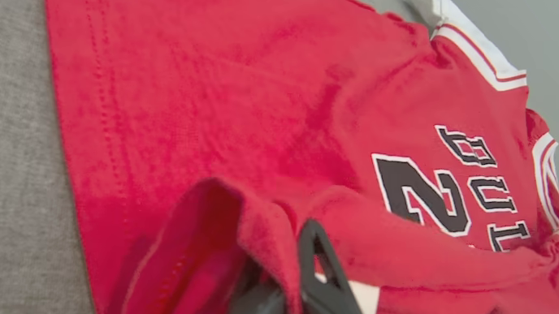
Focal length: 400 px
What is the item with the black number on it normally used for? Being worn as clothing
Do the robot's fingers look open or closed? Mostly closed, gripping the cloth
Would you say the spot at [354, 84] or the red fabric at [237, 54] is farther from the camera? the spot at [354, 84]
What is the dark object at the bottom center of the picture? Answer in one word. Gripper
